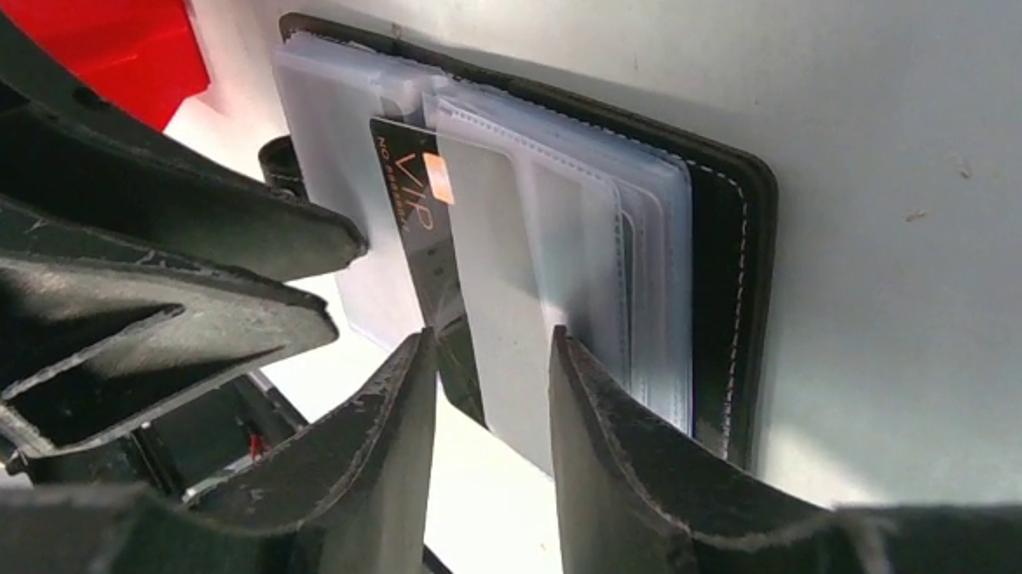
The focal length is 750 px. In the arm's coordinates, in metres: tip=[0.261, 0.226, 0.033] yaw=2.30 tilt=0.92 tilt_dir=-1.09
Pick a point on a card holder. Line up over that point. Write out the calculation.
Card holder: at (731, 180)
Spot straight below the gripper: (540, 321)
Offset right in the image ≈ 0.032 m
Offset up in the image ≈ 0.049 m
Image right, in the arm's axes = (cos(yaw), sin(yaw)) = (cos(2.30), sin(2.30)) = (-0.666, 0.746)
Image up, in the arm's axes = (-sin(yaw), cos(yaw)) = (-0.746, -0.666)
Move = offset right × image right + offset up × image up = 0.032 × (-0.666, 0.746) + 0.049 × (-0.746, -0.666) = (-0.058, -0.009) m
Target = tip + move = (0.261, 0.226) + (-0.058, -0.009) = (0.203, 0.217) m
Length of the move = √((-0.058)² + (-0.009)²) = 0.059 m
Lined up before the move (within 0.02 m)? 0.059 ≥ 0.02, so no
